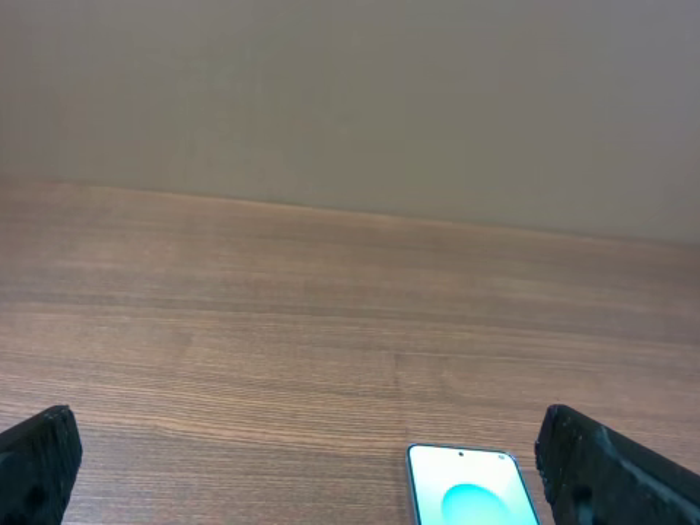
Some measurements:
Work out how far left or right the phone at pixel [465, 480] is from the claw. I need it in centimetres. Something like 9.1 centimetres right.
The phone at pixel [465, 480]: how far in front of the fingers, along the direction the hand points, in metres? Something like 0.122 metres.
